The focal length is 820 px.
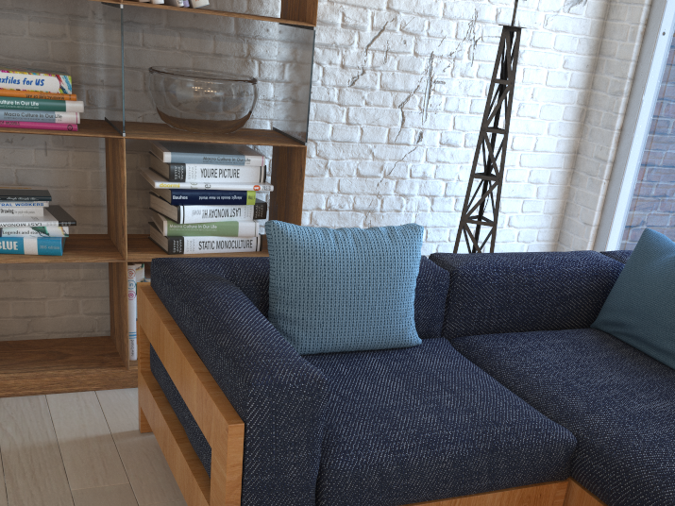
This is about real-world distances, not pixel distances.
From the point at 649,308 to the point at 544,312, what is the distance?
383 millimetres

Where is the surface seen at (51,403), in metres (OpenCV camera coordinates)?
(-1.04, 0.54, 2.98)

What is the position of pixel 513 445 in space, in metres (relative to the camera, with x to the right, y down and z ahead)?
(0.48, 0.52, 2.18)

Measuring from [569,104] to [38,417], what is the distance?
2.79m

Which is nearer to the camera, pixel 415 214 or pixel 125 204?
pixel 125 204

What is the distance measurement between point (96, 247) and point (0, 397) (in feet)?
2.13

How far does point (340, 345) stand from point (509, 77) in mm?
1497

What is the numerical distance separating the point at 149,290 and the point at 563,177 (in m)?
2.37

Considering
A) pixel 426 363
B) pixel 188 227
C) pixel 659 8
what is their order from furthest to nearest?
pixel 659 8, pixel 188 227, pixel 426 363

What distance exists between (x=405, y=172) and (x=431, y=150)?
0.51ft

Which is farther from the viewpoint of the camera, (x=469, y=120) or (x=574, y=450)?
(x=469, y=120)

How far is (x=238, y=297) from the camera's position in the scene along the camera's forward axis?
2351mm

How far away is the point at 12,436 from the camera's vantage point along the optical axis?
272 cm

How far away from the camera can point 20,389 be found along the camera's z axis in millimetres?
3002

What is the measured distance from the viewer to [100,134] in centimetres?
292

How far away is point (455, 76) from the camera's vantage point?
151 inches

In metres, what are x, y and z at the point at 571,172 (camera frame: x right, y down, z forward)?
(1.17, -0.39, 4.23)

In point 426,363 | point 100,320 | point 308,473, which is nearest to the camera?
point 308,473

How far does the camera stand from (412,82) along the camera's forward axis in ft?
12.3

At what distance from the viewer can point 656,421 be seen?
2320mm

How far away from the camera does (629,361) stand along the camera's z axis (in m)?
2.79

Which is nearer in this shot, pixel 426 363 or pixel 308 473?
pixel 308 473

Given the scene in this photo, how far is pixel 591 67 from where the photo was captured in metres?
4.10
